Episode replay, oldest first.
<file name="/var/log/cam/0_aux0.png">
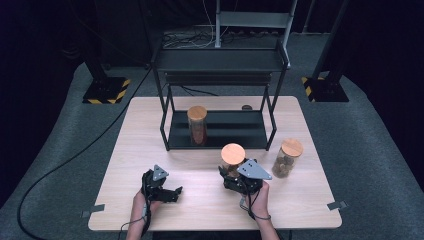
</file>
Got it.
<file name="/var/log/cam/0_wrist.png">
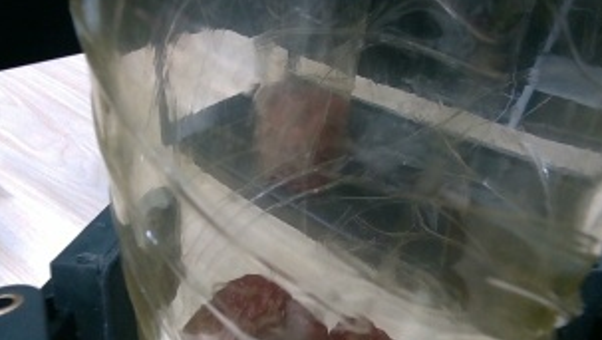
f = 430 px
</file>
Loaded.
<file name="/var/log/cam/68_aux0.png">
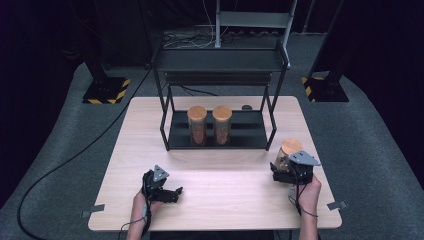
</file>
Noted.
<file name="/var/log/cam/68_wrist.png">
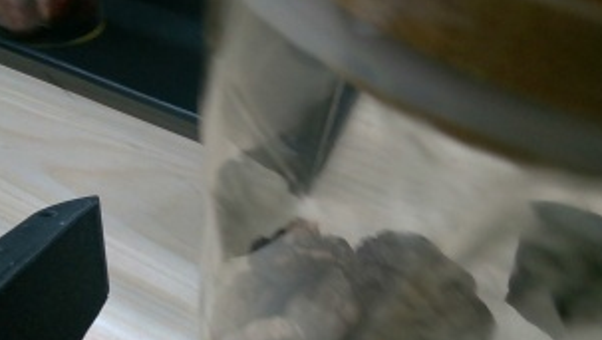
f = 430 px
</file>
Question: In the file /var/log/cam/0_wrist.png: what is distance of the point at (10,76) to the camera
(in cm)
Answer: 43.0 cm.

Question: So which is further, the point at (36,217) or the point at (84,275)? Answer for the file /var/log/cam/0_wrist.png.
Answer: The point at (36,217).

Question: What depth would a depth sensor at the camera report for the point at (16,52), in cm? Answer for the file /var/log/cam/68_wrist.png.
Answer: 23.6 cm.

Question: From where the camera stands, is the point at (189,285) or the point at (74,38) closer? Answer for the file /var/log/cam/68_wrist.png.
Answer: The point at (189,285).

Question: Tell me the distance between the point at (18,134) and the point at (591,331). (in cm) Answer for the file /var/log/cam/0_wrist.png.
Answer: 39.1 cm.

